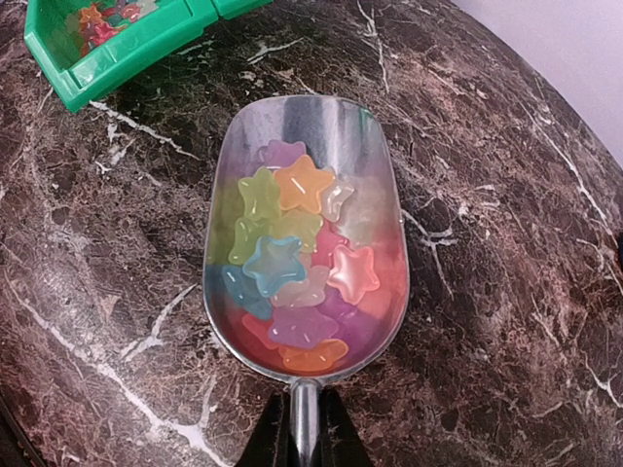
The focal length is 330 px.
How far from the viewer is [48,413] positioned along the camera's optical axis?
0.16m

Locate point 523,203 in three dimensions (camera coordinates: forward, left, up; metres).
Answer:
(0.275, -0.215, 0.030)

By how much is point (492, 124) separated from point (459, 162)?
83 millimetres

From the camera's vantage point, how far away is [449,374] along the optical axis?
0.699 feet

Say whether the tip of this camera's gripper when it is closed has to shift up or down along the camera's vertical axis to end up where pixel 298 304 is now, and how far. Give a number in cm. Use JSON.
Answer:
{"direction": "up", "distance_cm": 3.2}

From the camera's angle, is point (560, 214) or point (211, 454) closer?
point (211, 454)

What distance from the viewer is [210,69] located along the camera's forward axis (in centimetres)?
27.6

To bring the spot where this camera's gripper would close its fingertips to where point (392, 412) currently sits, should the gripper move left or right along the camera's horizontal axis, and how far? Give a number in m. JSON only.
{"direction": "right", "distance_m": 0.061}

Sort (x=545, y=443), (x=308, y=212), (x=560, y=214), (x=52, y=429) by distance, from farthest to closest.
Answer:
1. (x=560, y=214)
2. (x=545, y=443)
3. (x=52, y=429)
4. (x=308, y=212)

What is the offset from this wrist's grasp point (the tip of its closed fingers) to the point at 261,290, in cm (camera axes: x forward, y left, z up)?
(0.2, 1.2, 3.5)

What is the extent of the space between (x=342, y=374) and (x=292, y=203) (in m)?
0.05

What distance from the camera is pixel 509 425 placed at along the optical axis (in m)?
0.20

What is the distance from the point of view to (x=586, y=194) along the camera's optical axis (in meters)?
0.30

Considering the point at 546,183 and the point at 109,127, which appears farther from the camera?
the point at 546,183

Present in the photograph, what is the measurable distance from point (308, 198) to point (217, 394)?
0.15m

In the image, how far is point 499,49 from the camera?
0.37 meters

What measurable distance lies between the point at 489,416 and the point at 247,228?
23.9cm

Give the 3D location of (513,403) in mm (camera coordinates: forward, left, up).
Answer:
(209, -171, -137)

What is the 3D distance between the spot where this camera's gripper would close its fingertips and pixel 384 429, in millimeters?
140

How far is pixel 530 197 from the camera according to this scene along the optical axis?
0.28 m

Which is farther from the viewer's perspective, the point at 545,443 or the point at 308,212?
the point at 545,443

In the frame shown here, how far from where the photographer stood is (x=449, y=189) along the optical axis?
266 mm

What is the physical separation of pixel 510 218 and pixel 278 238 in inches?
10.18

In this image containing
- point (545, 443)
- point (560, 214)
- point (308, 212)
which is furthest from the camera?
point (560, 214)

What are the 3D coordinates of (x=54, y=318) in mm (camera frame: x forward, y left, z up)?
(187, 176, -60)

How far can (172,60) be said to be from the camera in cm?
27.6

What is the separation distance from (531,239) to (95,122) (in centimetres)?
41.0
